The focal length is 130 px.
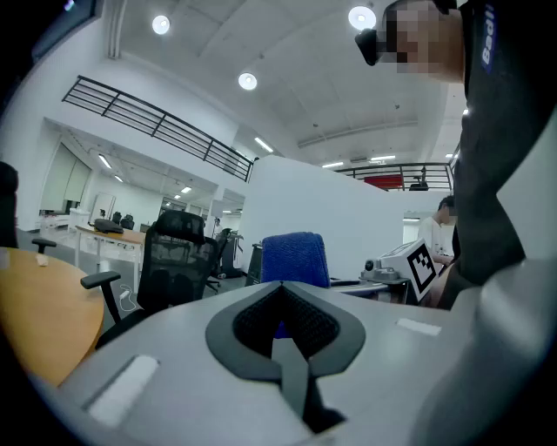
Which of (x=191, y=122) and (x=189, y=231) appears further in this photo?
(x=191, y=122)

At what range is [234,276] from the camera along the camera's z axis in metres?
3.088

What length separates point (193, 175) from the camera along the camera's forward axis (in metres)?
3.037

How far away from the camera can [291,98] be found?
3873 mm

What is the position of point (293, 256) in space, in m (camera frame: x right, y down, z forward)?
(0.015, 0.047, 0.157)

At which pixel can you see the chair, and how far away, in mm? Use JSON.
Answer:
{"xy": [173, 259], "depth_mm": 674}

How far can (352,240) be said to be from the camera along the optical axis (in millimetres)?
1995

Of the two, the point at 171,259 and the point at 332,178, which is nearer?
the point at 171,259

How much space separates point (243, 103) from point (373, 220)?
540.6 cm

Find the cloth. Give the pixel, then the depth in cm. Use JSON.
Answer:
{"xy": [294, 257], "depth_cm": 15.7}

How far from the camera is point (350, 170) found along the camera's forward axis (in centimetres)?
370.5

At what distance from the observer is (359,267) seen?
1.830 metres

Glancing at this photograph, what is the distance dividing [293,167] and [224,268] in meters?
2.995

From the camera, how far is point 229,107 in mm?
3447

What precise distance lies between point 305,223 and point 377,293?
2.510 meters

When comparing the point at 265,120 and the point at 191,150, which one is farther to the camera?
the point at 265,120

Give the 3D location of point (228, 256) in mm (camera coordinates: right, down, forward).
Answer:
(-1268, 914, 2965)

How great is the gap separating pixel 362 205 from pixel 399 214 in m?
0.626

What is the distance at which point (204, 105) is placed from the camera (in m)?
3.023
